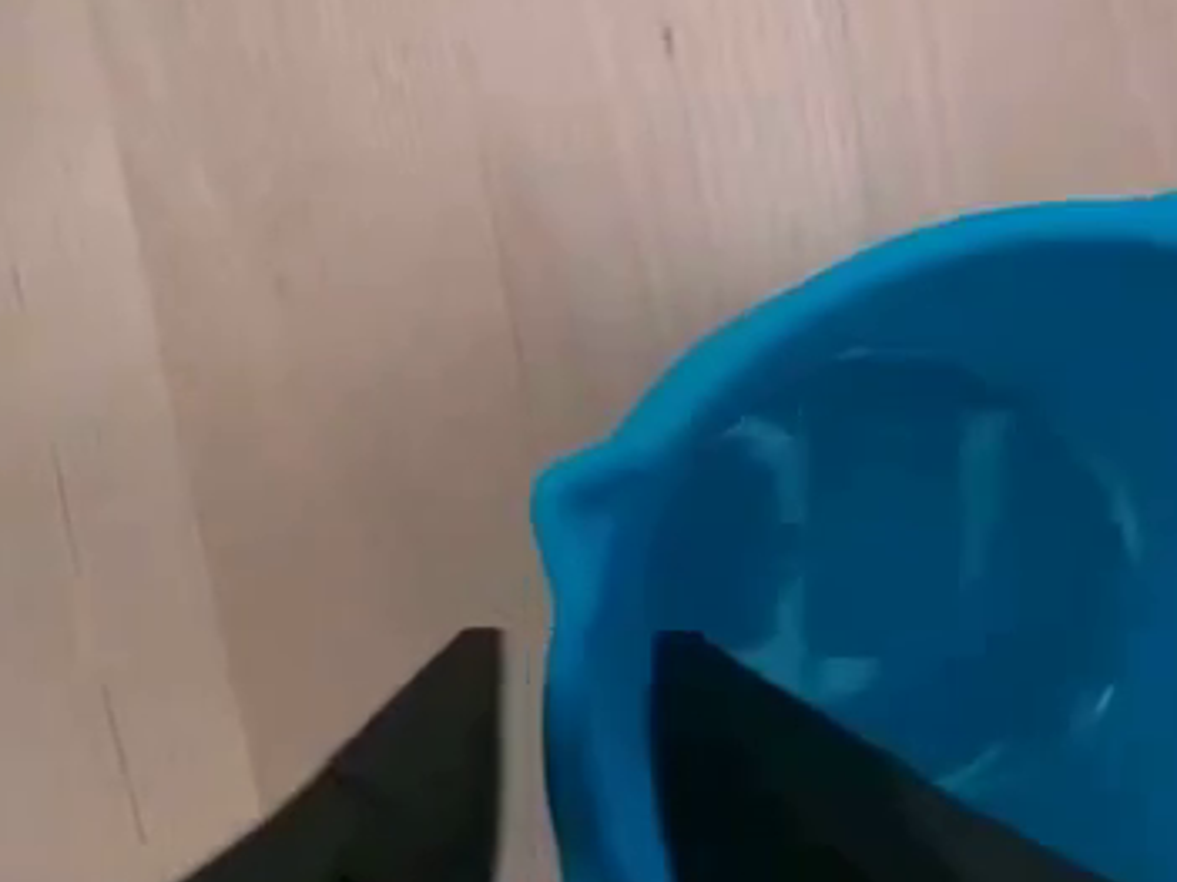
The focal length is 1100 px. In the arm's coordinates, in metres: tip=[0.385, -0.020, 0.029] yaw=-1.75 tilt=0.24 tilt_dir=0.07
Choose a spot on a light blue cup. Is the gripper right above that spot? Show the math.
Light blue cup: pixel (1014, 581)
Spot straight below the gripper: (576, 665)
Gap right in the picture: about 0.052 m
Gap up in the picture: about 0.004 m
Picture right, in the arm's axes = (cos(yaw), sin(yaw)) = (cos(-1.75), sin(-1.75)) = (-0.178, -0.984)
Picture up, in the arm's axes = (-sin(yaw), cos(yaw)) = (0.984, -0.178)
Move = gap right * picture right + gap up * picture up = 0.052 * (-0.178, -0.984) + 0.004 * (0.984, -0.178) = (-0.005, -0.052) m
New position = tip + move = (0.385, -0.020) + (-0.005, -0.052) = (0.380, -0.072) m
Distance to move = sqrt((-0.005)^2 + (-0.052)^2) = 0.052 m
Lined up (within 0.02 m)? 0.052 >= 0.02, so no
